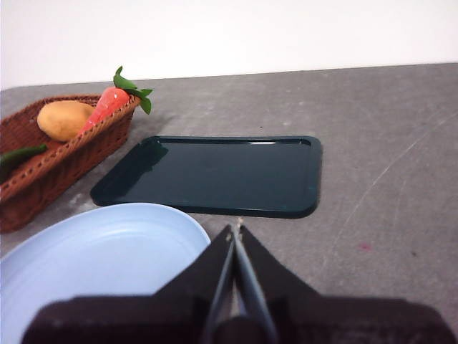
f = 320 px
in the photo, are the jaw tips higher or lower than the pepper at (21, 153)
Lower
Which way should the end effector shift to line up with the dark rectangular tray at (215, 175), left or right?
Left
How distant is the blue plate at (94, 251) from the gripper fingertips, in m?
0.232 m
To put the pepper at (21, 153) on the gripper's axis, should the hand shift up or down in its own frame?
Down
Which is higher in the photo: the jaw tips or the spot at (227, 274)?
The jaw tips
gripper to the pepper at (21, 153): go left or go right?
Left
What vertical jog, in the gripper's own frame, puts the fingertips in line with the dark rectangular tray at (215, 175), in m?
Down: 0.075 m
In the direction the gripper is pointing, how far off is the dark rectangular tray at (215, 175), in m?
0.248 m
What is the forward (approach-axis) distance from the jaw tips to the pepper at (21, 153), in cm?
32.3 cm
